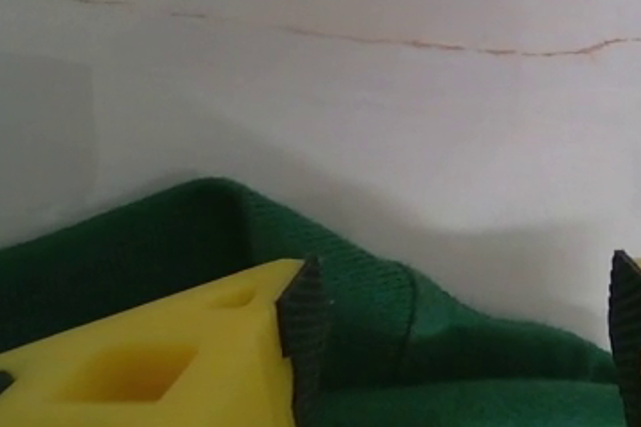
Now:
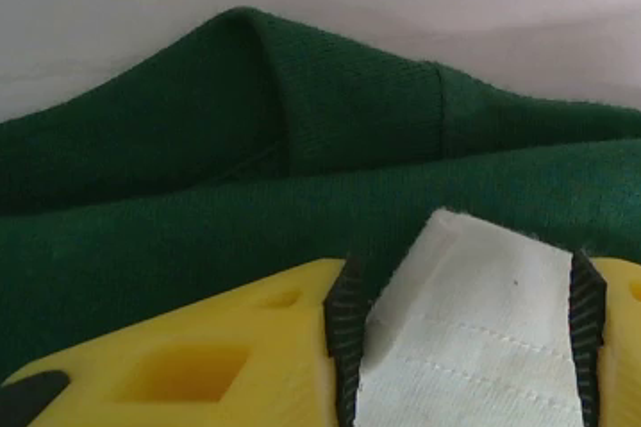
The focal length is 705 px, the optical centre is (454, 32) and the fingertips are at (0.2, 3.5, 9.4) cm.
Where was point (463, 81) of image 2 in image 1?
[434, 294]
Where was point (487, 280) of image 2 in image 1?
out of view
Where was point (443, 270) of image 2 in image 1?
out of view
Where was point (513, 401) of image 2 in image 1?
out of view
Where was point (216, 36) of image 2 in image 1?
[191, 205]
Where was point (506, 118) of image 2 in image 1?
[466, 340]
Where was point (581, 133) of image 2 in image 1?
[529, 361]
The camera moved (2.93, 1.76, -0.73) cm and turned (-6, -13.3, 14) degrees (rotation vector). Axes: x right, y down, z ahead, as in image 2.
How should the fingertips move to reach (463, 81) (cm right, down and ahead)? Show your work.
Same point in image 1: (434, 294)
Lens distortion: small
Corrected for the turn = (434, 294) rotated by (6, 13.3, -14) degrees = (652, 197)
Disparity in x = 652 - 463 = 189 px
Pixels from centre = 652 - 454 = 198 px
Depth = (focal length · move right - pixels from centre · move ahead) / disparity = (705 · 2.93 - 198 · (-0.73)) / 189 = (2065.65 - (-144.54)) / 189 = 2210.19 / 189 = 11.7 cm
Right of the camera = (x - centre x) · depth / focal length = (463 - 454) · 11.7 / 705 = 0.1 cm
Down from the camera = (y - centre y) · depth / focal length = (81 - 32) · 11.7 / 705 = 0.8 cm
From the fingertips = (right, down, depth) - fingertips = (0.1, 0.8, 11.7) - (0.2, 3.5, 9.4) = (-0.1, -2.7, 2.3) cm
Would closing now pinch that exact spot? no
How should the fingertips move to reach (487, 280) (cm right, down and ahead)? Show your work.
Same point in image 1: out of view, so can't triangulate
Estimated depth ≈ 10.2 cm
Right of the camera = (x - centre x) · depth / focal length = (487 - 454) · 10.2 / 705 = 0.5 cm
Down from the camera = (y - centre y) · depth / focal length = (280 - 32) · 10.2 / 705 = 3.6 cm
From the fingertips = (right, down, depth) - fingertips = (0.5, 3.6, 10.2) - (0.2, 3.5, 9.4) = (0.3, 0.1, 0.8) cm
Would closing now pinch that exact spot? maybe
